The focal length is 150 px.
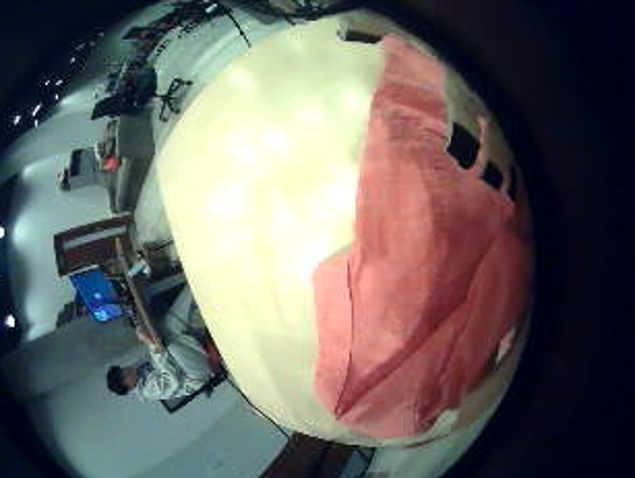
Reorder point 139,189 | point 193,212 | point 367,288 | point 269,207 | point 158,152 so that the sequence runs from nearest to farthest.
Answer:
point 367,288, point 269,207, point 193,212, point 158,152, point 139,189

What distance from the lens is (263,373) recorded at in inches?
8.07

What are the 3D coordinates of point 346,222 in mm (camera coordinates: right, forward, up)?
(24, 135, 14)

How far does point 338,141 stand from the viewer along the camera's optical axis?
12.5cm

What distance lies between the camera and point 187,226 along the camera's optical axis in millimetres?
198

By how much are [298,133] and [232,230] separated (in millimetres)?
130

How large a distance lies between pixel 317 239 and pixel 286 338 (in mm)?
135

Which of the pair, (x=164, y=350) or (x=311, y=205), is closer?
(x=311, y=205)

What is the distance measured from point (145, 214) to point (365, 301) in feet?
11.326

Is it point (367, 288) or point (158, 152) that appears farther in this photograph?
point (158, 152)

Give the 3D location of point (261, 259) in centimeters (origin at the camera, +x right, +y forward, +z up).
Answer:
(-6.1, 16.4, -2.3)

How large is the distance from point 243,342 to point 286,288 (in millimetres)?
156

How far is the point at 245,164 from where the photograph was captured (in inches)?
5.92

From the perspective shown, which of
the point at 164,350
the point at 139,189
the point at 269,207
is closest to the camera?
the point at 269,207

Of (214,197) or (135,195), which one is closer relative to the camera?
(214,197)

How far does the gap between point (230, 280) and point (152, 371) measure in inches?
52.18

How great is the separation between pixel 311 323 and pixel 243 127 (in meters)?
0.234

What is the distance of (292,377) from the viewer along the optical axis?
0.184m

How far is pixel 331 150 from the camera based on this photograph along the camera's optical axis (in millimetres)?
127

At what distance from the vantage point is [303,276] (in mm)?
153

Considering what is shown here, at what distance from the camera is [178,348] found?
51.6cm

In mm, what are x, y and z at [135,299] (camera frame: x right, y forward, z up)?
(-942, 392, -297)

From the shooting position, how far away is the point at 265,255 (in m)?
0.162
